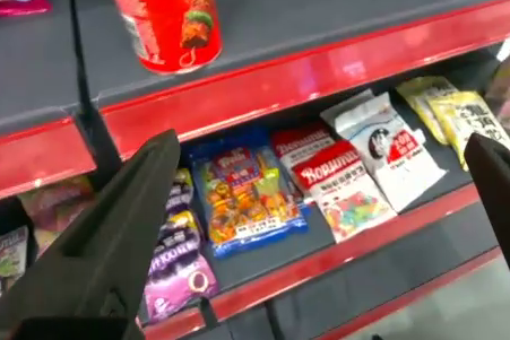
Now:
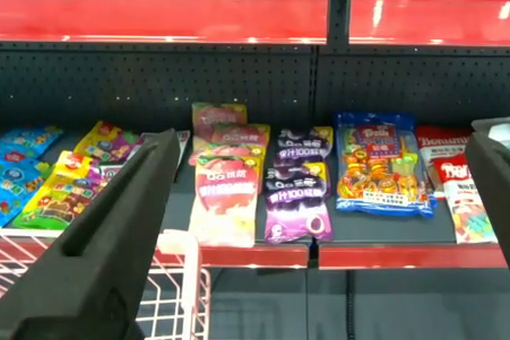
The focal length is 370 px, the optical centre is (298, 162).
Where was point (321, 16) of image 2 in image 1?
[76, 142]
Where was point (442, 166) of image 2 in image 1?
[302, 173]
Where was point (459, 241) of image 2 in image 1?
[338, 239]
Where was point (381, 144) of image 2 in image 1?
[240, 169]
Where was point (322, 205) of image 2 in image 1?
[200, 256]
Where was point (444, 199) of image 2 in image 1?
[315, 203]
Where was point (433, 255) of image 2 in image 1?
[320, 262]
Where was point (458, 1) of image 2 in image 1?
[221, 83]
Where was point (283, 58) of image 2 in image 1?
hidden
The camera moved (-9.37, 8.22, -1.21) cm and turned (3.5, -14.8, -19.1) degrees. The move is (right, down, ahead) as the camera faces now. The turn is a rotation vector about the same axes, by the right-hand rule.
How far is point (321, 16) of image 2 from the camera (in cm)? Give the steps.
In image 1: (76, 142)
Lens distortion: small
With the camera's turn undone = (76, 142) rotated by (-3.5, 14.8, 19.1) degrees = (203, 116)
Disparity in x = 203 − 321 = -118 px
Pixels from centre = 203 − 298 = -95 px
Depth = (focal length × move right − pixels from centre × move ahead) ÷ disparity = (370 × (-9.37) − (-95) × (-1.21)) ÷ (-118) = (-3466.9 − 114.95) ÷ (-118) = -3581.85 ÷ (-118) = 30.4 cm
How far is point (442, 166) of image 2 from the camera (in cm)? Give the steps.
In image 1: (302, 173)
Lens distortion: small
With the camera's turn undone = (302, 173) rotated by (-3.5, 14.8, 19.1) degrees = (391, 213)
Disparity in x = 391 − 442 = -51 px
Pixels from centre = 391 − 298 = 93 px
Depth = (focal length × move right − pixels from centre × move ahead) ÷ disparity = (370 × (-9.37) − 93 × (-1.21)) ÷ (-51) = (-3466.9 − (-112.53)) ÷ (-51) = -3354.37 ÷ (-51) = 65.8 cm
